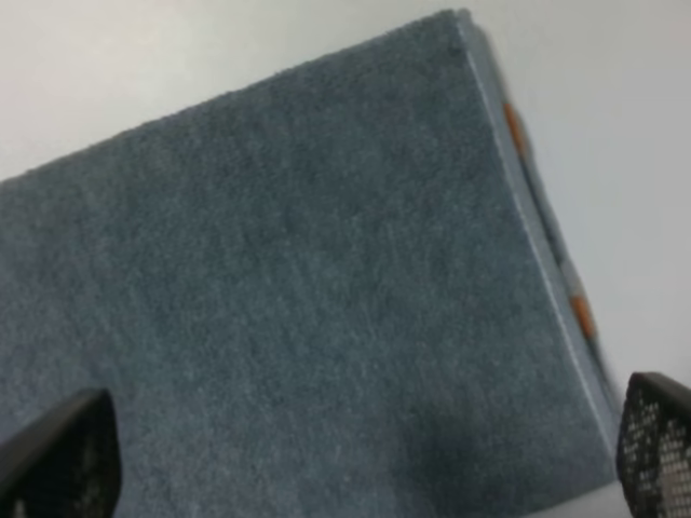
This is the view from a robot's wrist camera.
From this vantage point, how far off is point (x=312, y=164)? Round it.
Roughly 24 cm.
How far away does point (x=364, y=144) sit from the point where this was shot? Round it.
Roughly 24 cm.
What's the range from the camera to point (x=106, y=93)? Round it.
Roughly 26 cm.
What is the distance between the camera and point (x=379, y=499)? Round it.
Roughly 25 cm.
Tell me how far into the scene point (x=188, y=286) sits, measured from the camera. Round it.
Roughly 25 cm.
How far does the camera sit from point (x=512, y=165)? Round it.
Roughly 24 cm.
